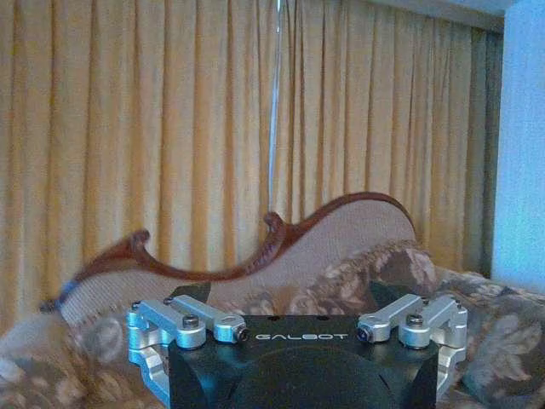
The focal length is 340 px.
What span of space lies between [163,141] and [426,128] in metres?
1.823

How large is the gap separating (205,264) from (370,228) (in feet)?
3.181

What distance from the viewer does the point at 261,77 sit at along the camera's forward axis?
78.59 inches

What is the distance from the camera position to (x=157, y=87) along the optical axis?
1815 mm

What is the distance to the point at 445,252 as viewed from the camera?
2.545 meters

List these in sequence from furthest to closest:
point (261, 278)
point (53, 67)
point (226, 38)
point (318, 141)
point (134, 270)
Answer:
point (318, 141)
point (226, 38)
point (53, 67)
point (261, 278)
point (134, 270)

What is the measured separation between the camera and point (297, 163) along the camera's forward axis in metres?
2.106

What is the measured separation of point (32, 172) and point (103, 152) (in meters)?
0.341

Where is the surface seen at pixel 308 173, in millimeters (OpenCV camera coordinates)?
(223, -228, 2160)

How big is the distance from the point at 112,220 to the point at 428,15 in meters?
2.519

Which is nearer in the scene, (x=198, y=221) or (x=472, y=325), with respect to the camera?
(x=472, y=325)

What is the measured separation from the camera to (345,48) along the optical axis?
2.208 meters

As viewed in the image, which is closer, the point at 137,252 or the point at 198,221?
the point at 137,252

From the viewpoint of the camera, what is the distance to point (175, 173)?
1872 millimetres

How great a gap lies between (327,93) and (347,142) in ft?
1.145

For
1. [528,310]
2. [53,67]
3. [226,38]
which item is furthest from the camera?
[226,38]

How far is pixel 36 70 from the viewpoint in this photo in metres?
1.640

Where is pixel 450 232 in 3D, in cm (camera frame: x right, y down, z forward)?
(135.0, 17.8, 254.6)

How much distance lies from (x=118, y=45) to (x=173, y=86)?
33.3cm

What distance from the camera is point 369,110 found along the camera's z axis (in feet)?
7.502

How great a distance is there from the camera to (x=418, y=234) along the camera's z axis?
8.009 feet

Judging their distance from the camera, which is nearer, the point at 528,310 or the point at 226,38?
the point at 528,310

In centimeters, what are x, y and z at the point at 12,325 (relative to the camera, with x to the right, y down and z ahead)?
(-130.7, 58.5, 166.2)
